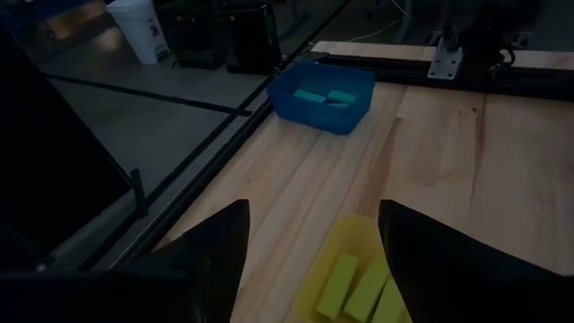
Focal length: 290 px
For the yellow bin located at 353,237 versus the yellow-green block located at 360,306 in the camera frame, the vertical direction is up.
In the image, the sideways direction away from the yellow bin located at 353,237 for the gripper is left.
The sideways direction that takes the gripper away from the yellow-green block located at 360,306 is left.
